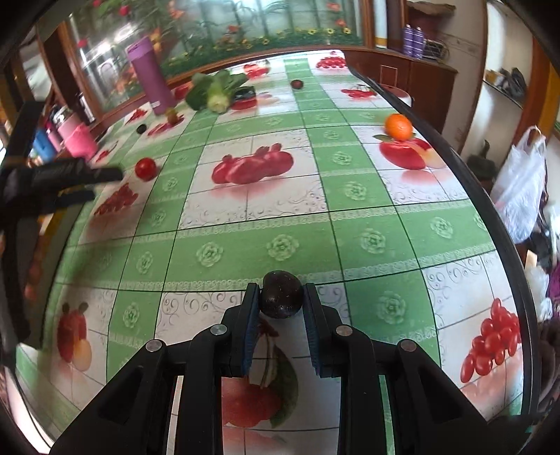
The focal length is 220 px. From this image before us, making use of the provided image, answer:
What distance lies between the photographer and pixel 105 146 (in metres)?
0.411

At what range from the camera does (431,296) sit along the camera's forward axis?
0.114 meters

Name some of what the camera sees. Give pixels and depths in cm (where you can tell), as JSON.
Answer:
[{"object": "white plastic bag", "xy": [522, 186]}, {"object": "orange", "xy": [398, 127], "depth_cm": 19.8}, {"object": "dark plum", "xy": [281, 294], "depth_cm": 10.9}]

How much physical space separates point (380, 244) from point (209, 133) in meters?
0.272

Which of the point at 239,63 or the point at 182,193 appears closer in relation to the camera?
the point at 182,193

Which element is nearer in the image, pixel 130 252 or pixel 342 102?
pixel 130 252

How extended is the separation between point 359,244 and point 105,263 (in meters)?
0.246

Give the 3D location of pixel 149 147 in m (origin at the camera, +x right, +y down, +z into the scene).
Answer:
(-0.222, -0.149, 0.304)

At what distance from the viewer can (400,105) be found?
0.260 metres

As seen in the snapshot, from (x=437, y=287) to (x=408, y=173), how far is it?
0.386 feet

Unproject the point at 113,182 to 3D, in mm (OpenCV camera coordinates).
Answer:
(-164, -51, 165)

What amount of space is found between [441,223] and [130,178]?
381mm

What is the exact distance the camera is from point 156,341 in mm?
66

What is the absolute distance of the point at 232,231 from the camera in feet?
0.562

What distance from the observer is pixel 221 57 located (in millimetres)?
881

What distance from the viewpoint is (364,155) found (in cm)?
20.3

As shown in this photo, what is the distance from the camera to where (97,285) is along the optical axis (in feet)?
0.523

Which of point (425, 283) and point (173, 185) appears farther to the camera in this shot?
point (173, 185)
